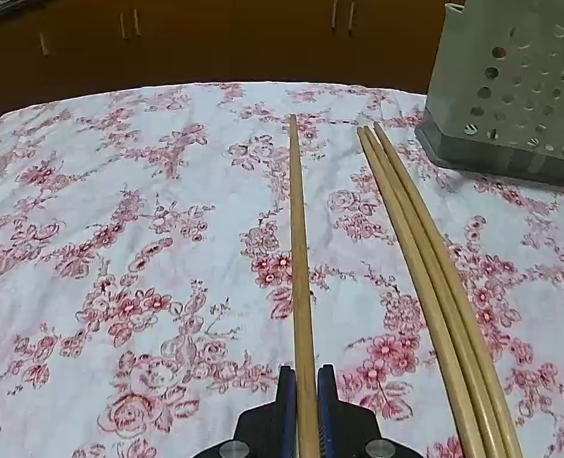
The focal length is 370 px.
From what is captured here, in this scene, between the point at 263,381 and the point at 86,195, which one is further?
the point at 86,195

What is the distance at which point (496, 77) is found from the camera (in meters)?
0.191

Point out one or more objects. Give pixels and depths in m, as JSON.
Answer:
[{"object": "grey perforated utensil holder", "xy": [528, 80], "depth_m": 0.187}, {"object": "single wooden chopstick", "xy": [300, 267], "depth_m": 0.168}]

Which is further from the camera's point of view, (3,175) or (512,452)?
(3,175)

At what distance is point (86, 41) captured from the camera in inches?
46.98

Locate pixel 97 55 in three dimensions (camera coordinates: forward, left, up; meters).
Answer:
(1.239, 0.730, 0.714)

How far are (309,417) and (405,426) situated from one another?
0.037 meters

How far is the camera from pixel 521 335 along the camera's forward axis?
141mm

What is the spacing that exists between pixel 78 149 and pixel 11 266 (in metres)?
0.117

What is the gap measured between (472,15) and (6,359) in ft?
0.971

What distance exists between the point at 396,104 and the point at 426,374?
0.836 feet

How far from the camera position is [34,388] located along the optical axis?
118 mm

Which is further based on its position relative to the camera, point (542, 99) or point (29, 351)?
point (542, 99)

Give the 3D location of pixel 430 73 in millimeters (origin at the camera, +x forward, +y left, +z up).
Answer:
(1285, -560, 627)

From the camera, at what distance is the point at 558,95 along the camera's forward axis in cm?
19.1

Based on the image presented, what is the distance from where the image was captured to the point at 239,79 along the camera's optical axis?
1.350 m

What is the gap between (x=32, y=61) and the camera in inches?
47.79

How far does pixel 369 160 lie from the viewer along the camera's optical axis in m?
0.236
